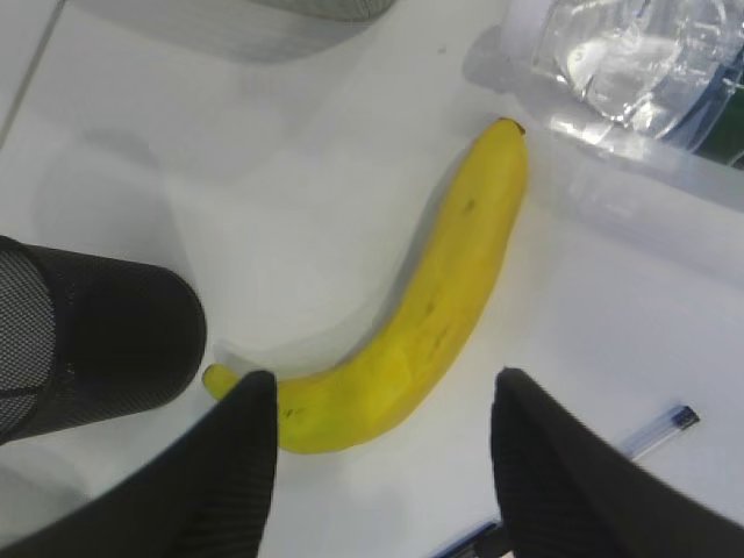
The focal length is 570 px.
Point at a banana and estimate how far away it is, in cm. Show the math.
Location: (448, 302)
Endpoints: (301, 452), (526, 177)
Apparent span = √((526 - 301)² + (452 - 177)²) = 355 px
Physical span ≈ 15.9 cm
Depth = focal length × physical span / apparent span = 570 × 15.9 / 355 = 25.5 cm
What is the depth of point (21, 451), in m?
0.321
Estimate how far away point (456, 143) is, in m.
0.288
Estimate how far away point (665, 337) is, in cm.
25.5
